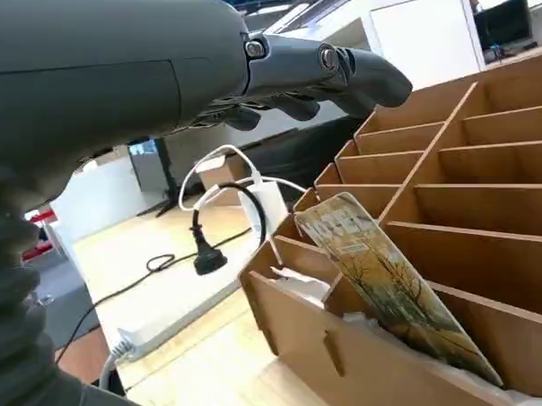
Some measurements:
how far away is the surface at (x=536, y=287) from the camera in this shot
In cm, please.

12.3 centimetres

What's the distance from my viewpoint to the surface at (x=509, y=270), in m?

0.129 metres

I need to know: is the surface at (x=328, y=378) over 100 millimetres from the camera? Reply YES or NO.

YES

